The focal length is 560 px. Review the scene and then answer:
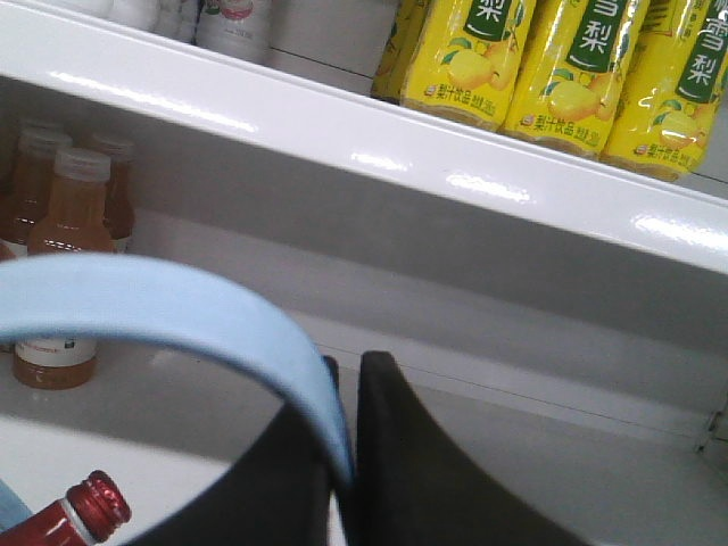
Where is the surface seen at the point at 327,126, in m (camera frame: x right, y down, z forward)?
(-0.010, -0.053, 0.238)

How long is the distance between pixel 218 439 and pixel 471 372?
0.318m

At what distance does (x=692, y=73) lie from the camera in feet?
1.049

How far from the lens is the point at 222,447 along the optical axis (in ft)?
1.583

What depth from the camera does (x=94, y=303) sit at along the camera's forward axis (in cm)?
8.3

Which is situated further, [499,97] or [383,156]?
[499,97]

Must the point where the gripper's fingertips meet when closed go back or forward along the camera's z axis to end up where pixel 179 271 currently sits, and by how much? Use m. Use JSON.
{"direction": "back", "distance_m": 0.028}

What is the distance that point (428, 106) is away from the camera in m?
0.325

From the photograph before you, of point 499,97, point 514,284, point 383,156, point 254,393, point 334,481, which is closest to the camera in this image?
point 334,481

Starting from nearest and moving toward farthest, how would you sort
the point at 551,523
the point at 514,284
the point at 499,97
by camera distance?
the point at 551,523 < the point at 499,97 < the point at 514,284

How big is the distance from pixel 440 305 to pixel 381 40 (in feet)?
0.976

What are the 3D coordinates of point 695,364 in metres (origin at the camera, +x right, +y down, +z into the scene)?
(0.405, 0.132, 0.668)

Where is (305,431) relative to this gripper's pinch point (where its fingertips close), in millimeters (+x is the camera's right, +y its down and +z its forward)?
(-7, -3, -36)

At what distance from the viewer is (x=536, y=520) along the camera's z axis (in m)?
0.063

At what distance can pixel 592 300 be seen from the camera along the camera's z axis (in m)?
0.647

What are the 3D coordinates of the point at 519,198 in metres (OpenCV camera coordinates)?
(0.074, -0.024, 0.248)

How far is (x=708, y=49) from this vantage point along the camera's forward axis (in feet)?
1.040

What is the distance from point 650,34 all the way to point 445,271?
0.354 meters

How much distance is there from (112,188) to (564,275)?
489mm

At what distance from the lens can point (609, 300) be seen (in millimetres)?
646

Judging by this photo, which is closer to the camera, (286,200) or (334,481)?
(334,481)

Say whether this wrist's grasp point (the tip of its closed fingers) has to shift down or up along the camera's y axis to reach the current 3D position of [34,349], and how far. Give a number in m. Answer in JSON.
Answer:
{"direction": "down", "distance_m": 0.051}

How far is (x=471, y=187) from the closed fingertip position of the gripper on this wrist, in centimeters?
14.8

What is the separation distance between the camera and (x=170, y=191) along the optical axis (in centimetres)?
61.6

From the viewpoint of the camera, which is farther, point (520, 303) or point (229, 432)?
point (520, 303)

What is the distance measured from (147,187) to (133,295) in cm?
56.5

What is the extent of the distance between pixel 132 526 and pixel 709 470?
0.630 m
